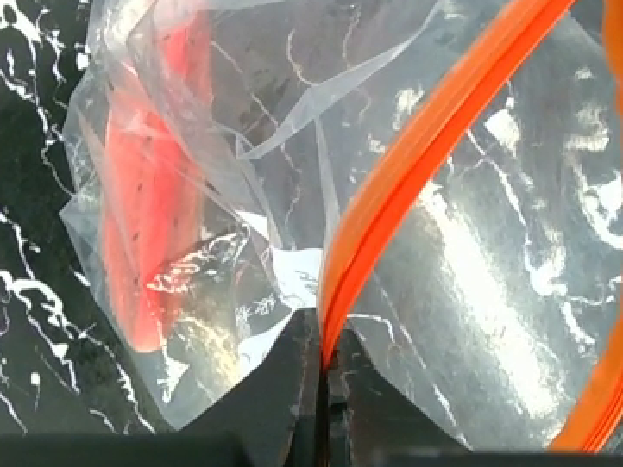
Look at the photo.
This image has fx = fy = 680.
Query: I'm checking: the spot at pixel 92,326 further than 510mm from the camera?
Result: Nope.
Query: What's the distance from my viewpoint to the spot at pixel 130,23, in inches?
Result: 12.8in.
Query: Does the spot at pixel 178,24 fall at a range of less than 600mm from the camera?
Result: Yep.
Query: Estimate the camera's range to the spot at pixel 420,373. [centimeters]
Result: 33.9cm.
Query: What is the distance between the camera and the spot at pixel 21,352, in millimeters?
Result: 349mm.
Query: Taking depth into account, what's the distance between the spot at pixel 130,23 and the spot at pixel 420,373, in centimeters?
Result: 22.3cm.
